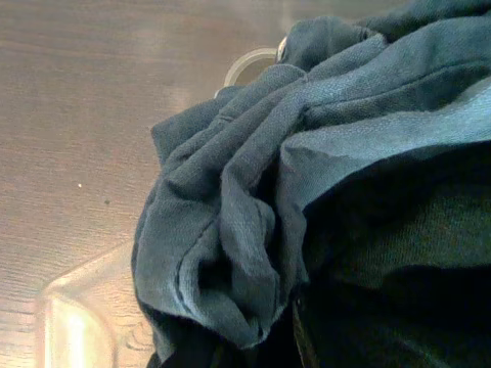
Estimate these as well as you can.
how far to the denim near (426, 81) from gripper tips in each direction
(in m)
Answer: right by 0.041, then up by 0.059, then forward by 0.016
